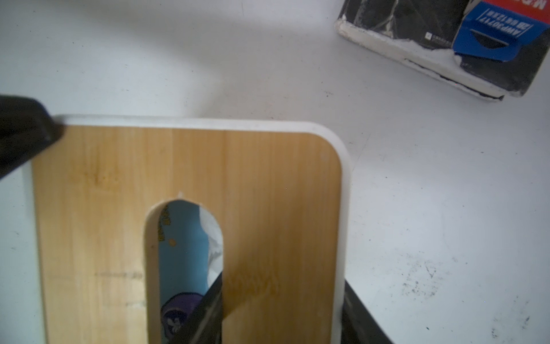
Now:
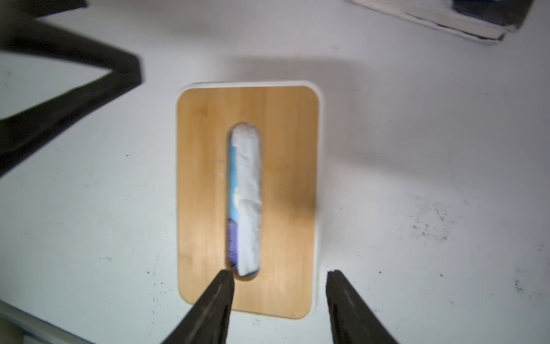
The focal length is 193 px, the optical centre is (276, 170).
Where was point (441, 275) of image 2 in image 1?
[427, 328]
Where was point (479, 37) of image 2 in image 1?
[480, 94]
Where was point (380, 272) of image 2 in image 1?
hidden
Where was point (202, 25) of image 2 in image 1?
[164, 51]
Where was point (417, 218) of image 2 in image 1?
[408, 276]
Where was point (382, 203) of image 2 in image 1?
[374, 262]
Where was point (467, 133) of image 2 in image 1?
[461, 192]
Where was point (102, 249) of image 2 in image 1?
hidden
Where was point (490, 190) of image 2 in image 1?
[477, 248]
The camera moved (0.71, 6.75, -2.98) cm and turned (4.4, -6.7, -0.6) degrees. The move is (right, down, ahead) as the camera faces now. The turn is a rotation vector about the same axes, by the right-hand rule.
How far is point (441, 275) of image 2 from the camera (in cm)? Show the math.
In image 1: (427, 328)
Lens distortion: small, but non-square pixels can throw off triangulation
Estimated depth: about 19.6 cm
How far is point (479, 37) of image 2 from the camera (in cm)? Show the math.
In image 1: (480, 94)
Lens distortion: small, but non-square pixels can throw off triangulation
Estimated depth: about 18.1 cm
